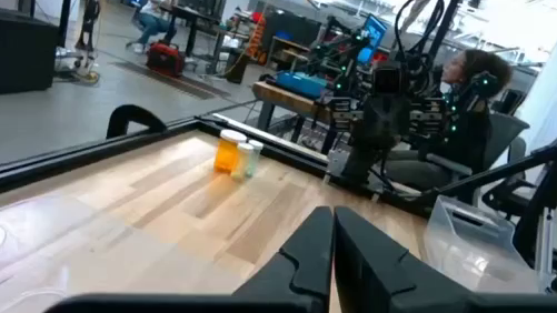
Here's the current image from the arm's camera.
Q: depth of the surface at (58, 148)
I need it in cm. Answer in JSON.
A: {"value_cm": 238}
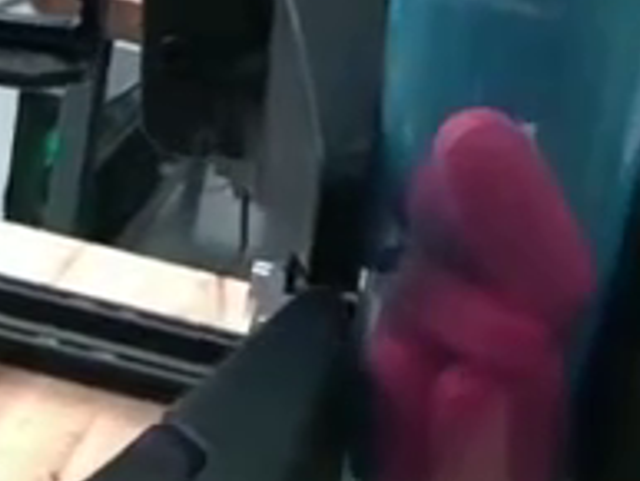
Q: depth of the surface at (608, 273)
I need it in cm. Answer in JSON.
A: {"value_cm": 9}
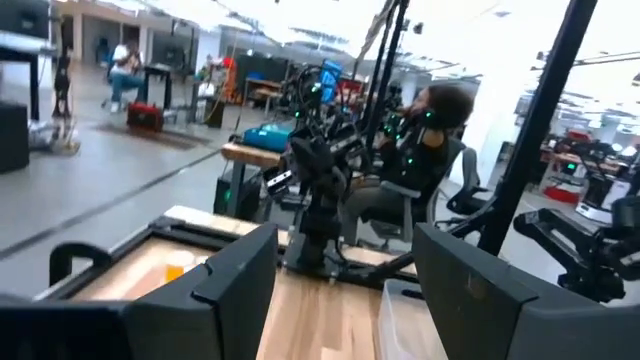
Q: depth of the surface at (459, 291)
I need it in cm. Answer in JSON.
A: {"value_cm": 8}
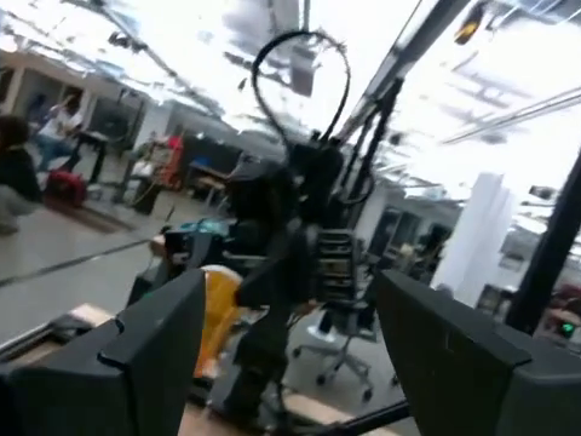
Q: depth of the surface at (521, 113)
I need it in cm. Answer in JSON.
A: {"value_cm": 429}
